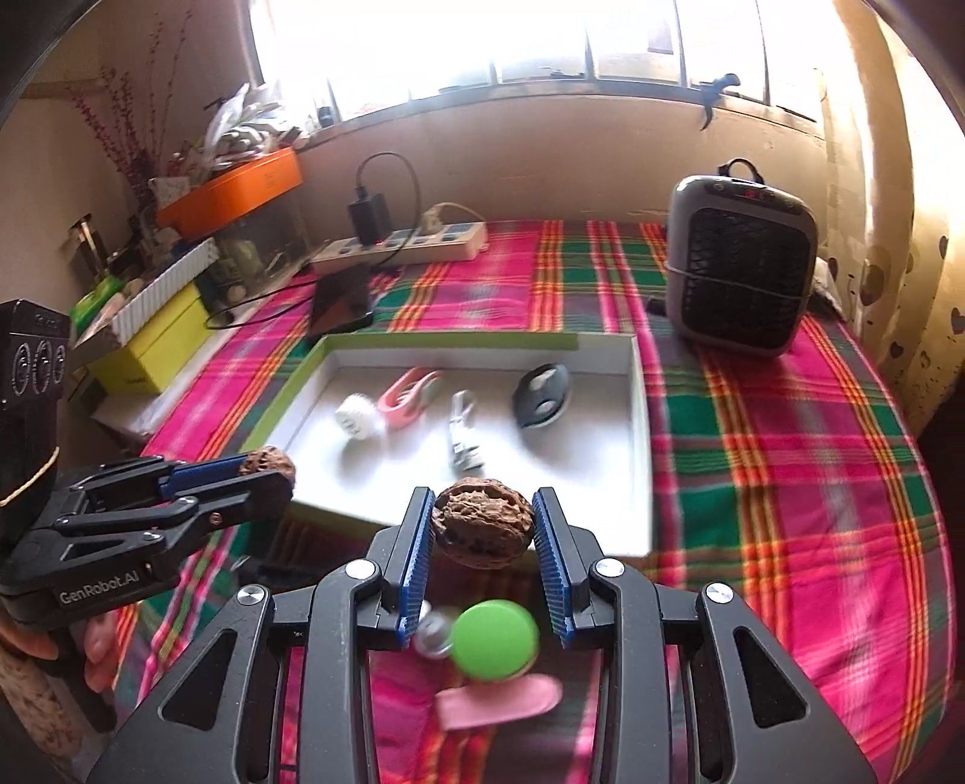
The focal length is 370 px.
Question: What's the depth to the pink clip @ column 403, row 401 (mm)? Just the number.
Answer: 239

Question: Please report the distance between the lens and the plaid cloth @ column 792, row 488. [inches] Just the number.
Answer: 6.3

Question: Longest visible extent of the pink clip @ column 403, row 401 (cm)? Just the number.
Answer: 4.8

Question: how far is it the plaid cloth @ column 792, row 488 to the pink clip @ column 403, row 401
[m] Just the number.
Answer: 0.255

